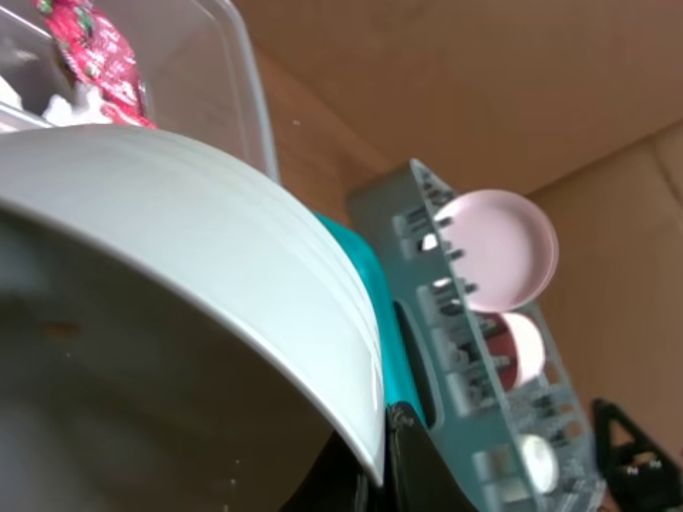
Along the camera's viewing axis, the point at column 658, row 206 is 995 mm out.
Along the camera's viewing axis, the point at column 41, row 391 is 135 mm out.
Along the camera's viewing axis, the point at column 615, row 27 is 691 mm out.
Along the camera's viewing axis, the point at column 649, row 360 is 925 mm out.
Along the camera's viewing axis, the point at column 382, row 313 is 539 mm out.
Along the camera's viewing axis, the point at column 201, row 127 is 317 mm out.
